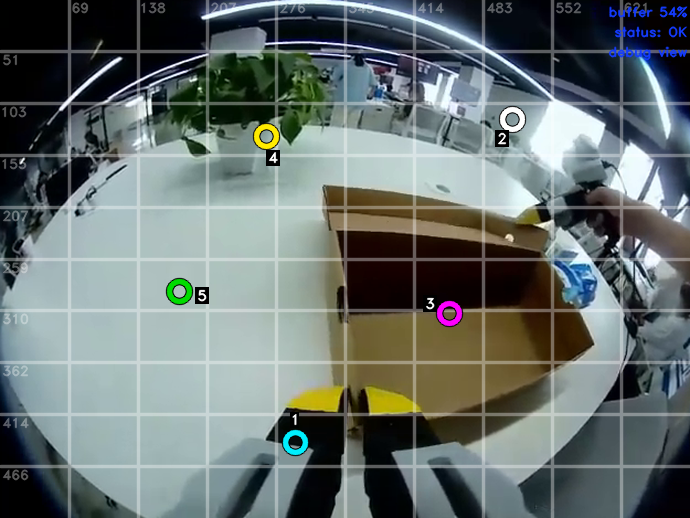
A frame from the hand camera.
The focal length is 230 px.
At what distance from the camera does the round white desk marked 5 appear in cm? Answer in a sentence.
The estimated depth of the round white desk marked 5 from the camera is 23.5 centimetres.
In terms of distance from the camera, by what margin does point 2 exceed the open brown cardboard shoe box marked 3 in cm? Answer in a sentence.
The depth of point 2 minus the depth of the open brown cardboard shoe box marked 3 comes out to 333.9 centimetres.
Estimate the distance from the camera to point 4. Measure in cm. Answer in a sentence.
By my estimate, point 4 is 42.9 centimetres from the camera.
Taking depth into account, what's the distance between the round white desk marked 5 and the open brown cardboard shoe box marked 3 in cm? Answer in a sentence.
In the real scene, the round white desk marked 5 and the open brown cardboard shoe box marked 3 are separated by 33.0 centimetres, point to point.
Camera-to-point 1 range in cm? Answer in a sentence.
Point 1 is at a depth of 5.8 centimetres.
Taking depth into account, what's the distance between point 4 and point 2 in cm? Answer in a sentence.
distance from point 4 to point 2 is roughly 590.1 centimetres
